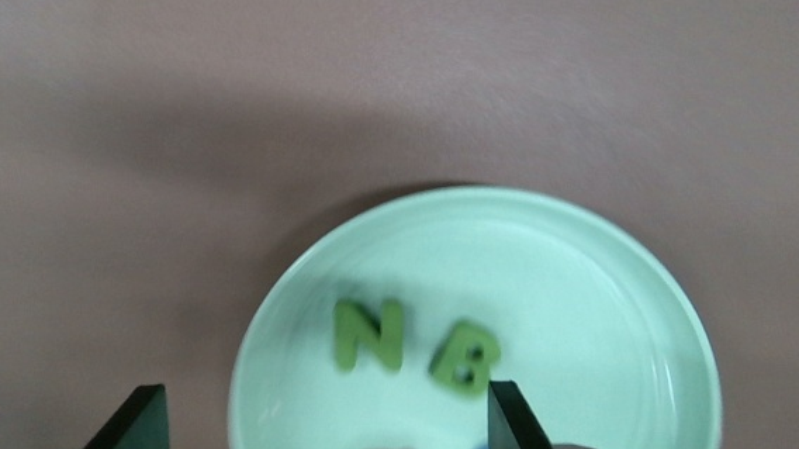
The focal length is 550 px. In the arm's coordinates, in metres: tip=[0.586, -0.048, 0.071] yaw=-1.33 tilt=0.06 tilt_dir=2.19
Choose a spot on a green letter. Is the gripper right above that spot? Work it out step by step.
Green letter: at (358, 328)
Spot straight below the gripper: (344, 312)
Error right in the image ≈ 0.006 m
Error up in the image ≈ -0.007 m
Image right, in the arm's axes = (cos(yaw), sin(yaw)) = (cos(-1.33), sin(-1.33)) = (0.238, -0.971)
Image up, in the arm's axes = (-sin(yaw), cos(yaw)) = (0.971, 0.238)
Move = error right × image right + error up × image up = 0.006 × (0.238, -0.971) + (-0.007) × (0.971, 0.238) = (-0.005, -0.007) m
New position = tip + move = (0.586, -0.048) + (-0.005, -0.007) = (0.581, -0.055) m
Distance to move = √((-0.005)² + (-0.007)²) = 0.009 m
Lined up (within 0.02 m)? 0.009 < 0.02, so yes
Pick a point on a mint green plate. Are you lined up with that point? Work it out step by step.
Mint green plate: at (605, 349)
Spot straight below the gripper: (344, 312)
Error right in the image ≈ 0.112 m
Error up in the image ≈ -0.018 m
Image right, in the arm's axes = (cos(yaw), sin(yaw)) = (cos(-1.33), sin(-1.33)) = (0.238, -0.971)
Image up, in the arm's axes = (-sin(yaw), cos(yaw)) = (0.971, 0.238)
Move = error right × image right + error up × image up = 0.112 × (0.238, -0.971) + (-0.018) × (0.971, 0.238) = (0.009, -0.113) m
New position = tip + move = (0.586, -0.048) + (0.009, -0.113) = (0.595, -0.161) m
Distance to move = √(0.009² + (-0.113)²) = 0.113 m
Lined up (within 0.02 m)? 0.113 ≥ 0.02, so no
